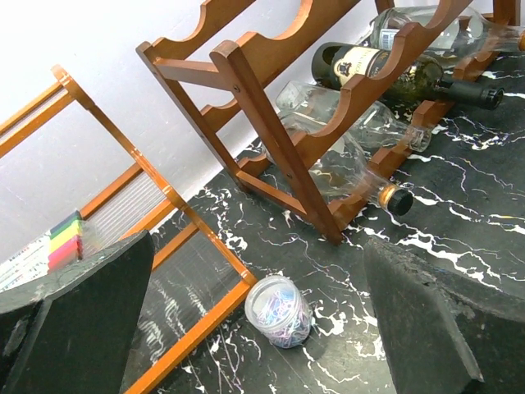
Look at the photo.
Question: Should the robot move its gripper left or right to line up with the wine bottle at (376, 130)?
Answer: Right

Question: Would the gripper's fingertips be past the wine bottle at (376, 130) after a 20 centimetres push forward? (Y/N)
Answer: N

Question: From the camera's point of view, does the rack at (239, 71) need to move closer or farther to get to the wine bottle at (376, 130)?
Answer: Farther

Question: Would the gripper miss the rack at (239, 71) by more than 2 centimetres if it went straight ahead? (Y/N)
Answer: Y

